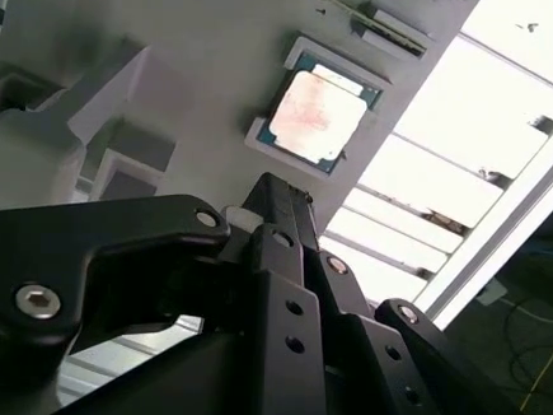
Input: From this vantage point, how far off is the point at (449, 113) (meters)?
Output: 0.299 meters
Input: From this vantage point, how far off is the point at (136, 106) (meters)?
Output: 0.286 meters
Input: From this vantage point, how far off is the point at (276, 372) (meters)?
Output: 0.075 meters
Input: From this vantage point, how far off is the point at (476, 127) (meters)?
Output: 0.304 meters
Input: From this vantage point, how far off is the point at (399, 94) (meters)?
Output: 0.286 meters
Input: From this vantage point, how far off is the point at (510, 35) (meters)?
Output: 0.280 meters
